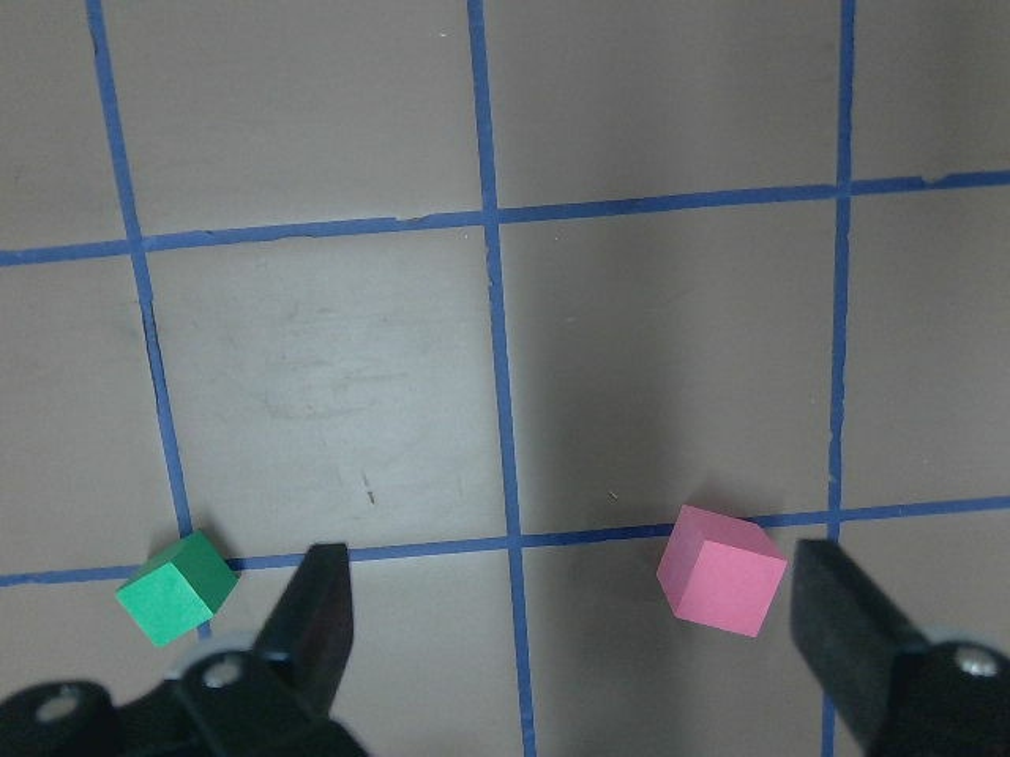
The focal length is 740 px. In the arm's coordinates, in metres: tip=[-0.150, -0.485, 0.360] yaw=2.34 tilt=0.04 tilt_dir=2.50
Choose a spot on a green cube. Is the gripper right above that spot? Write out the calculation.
Green cube: pixel (183, 584)
Where the gripper would land: (523, 329)
Error right in the image ≈ -0.231 m
Error up in the image ≈ -0.161 m
Image right, in the arm's axes = (cos(yaw), sin(yaw)) = (cos(2.34), sin(2.34)) = (-0.696, 0.718)
Image up, in the arm's axes = (-sin(yaw), cos(yaw)) = (-0.718, -0.696)
Move = error right × image right + error up × image up = -0.231 × (-0.696, 0.718) + (-0.161) × (-0.718, -0.696) = (0.276, -0.054) m
Target = tip + move = (-0.150, -0.485) + (0.276, -0.054) = (0.126, -0.539) m
Distance to move = √(0.276² + (-0.054)²) = 0.281 m
Lined up (within 0.02 m)? 0.281 ≥ 0.02, so no
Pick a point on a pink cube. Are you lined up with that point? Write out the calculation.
Pink cube: pixel (720, 571)
Where the gripper would land: (523, 329)
Error right in the image ≈ 0.126 m
Error up in the image ≈ -0.157 m
Image right, in the arm's axes = (cos(yaw), sin(yaw)) = (cos(2.34), sin(2.34)) = (-0.696, 0.718)
Image up, in the arm's axes = (-sin(yaw), cos(yaw)) = (-0.718, -0.696)
Move = error right × image right + error up × image up = 0.126 × (-0.696, 0.718) + (-0.157) × (-0.718, -0.696) = (0.025, 0.200) m
Target = tip + move = (-0.150, -0.485) + (0.025, 0.200) = (-0.125, -0.285) m
Distance to move = √(0.025² + 0.200²) = 0.202 m
Lined up (within 0.02 m)? 0.202 ≥ 0.02, so no
